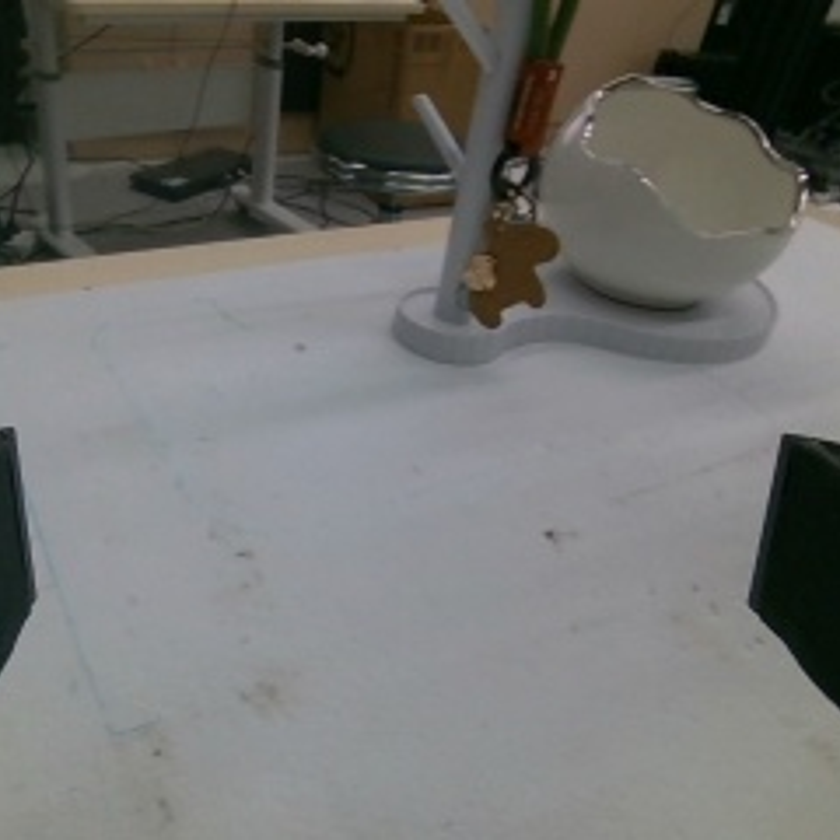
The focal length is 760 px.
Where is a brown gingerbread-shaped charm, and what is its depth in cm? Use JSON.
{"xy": [502, 281], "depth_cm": 36.3}
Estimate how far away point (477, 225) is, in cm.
35.6
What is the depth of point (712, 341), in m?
0.40
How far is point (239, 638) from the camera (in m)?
0.23
